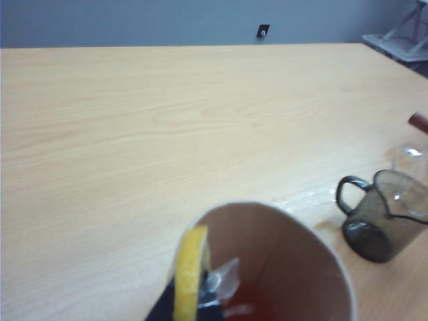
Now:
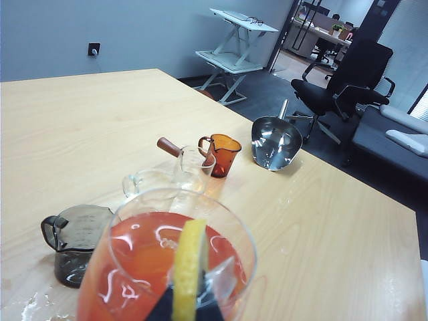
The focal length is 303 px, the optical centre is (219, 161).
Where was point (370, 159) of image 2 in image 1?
out of view
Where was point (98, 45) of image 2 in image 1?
[268, 26]
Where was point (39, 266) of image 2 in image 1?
[328, 228]
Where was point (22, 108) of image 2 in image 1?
[259, 69]
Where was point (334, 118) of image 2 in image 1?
out of view
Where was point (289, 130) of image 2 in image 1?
out of view
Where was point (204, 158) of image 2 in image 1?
out of view
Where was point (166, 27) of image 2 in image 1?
[337, 8]
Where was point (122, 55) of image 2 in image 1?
[286, 37]
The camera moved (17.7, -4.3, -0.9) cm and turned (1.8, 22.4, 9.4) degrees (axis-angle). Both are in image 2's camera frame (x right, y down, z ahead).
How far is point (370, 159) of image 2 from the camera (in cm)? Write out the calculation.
Same point in image 1: out of view, so can't triangulate
Depth by eye ≈ 272.3 cm
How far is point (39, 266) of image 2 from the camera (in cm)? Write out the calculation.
Same point in image 1: (328, 228)
Lens distortion: small
With the camera's turn undone = (328, 228) rotated by (-1.8, -22.4, -9.4) degrees = (215, 225)
Shift in x = 215 - 39 = 176 px
Pixels from centre = 215 - 219 = -4 px
Depth = (focal length * move right - pixels from centre * move ahead) / shift = (303 * 17.7 - (-4) * (-0.9)) / 176 = (5363.1 - 3.6) / 176 = 5359.5 / 176 = 30.5 cm
